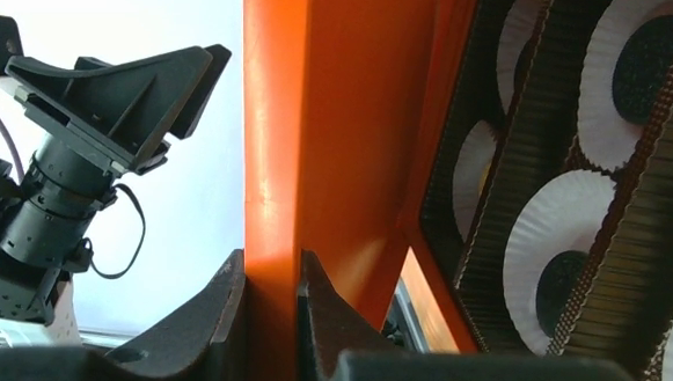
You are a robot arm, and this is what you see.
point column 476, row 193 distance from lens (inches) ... 15
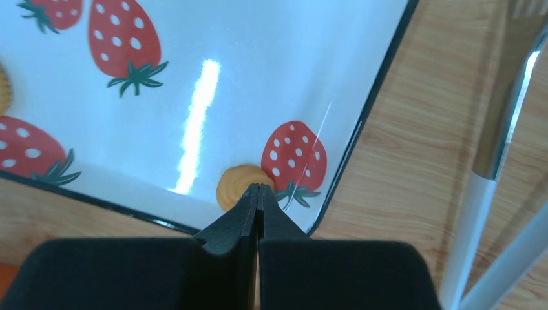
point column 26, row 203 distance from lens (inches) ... 8
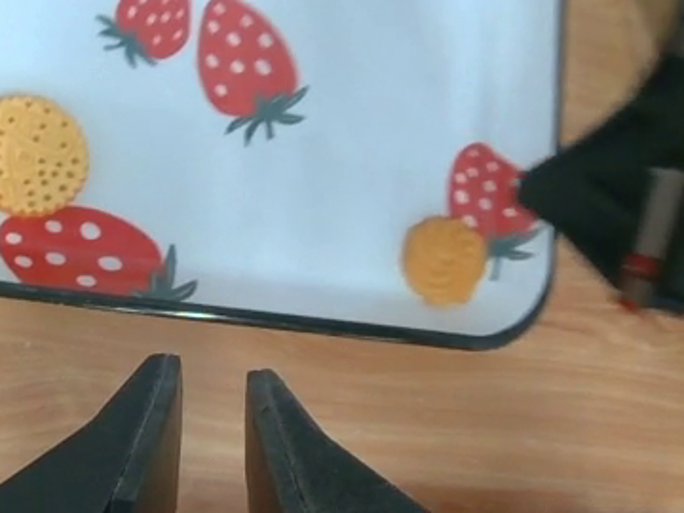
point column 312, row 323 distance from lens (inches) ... 14
